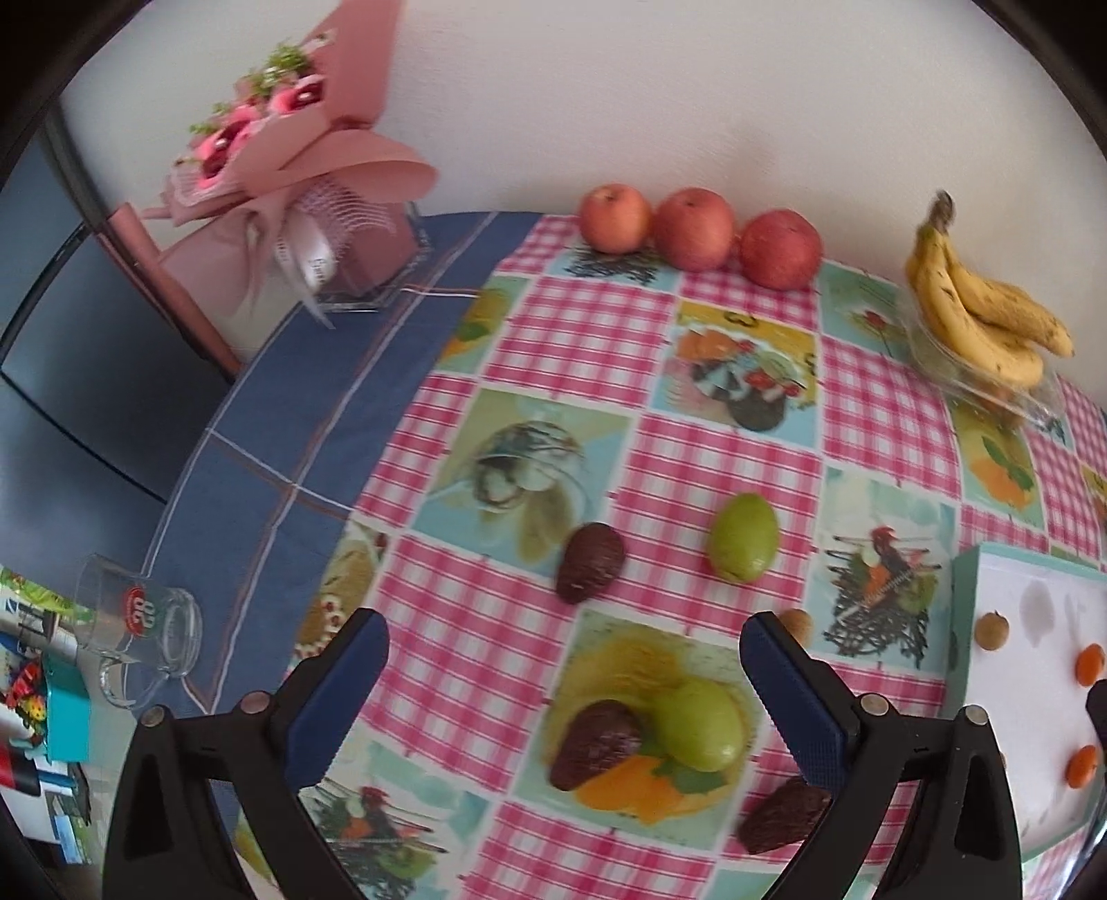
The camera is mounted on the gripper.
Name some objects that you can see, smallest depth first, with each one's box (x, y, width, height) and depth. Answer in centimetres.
1. green fruit: [653, 678, 94, 94], 16.0 cm
2. small brown nut: [777, 609, 37, 40], 18.4 cm
3. green fruit: [706, 493, 73, 90], 19.5 cm
4. small brown nut: [556, 522, 70, 82], 20.8 cm
5. clear plastic container: [274, 179, 156, 134], 26.6 cm
6. red apple: [739, 209, 84, 82], 26.9 cm
7. red apple: [653, 188, 82, 84], 28.8 cm
8. red apple: [578, 183, 74, 71], 31.5 cm

